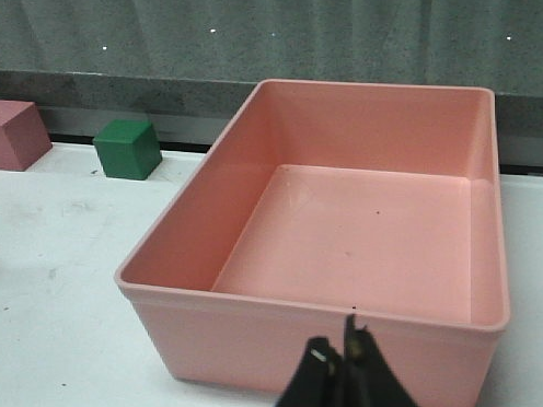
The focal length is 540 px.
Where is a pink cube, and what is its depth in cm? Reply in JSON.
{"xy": [18, 140], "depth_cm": 62.9}
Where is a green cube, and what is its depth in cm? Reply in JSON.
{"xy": [127, 143], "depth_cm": 58.9}
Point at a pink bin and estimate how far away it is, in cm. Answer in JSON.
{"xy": [343, 198], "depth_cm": 56.9}
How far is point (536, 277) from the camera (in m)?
0.471
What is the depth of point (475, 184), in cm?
53.2
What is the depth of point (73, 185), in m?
0.614
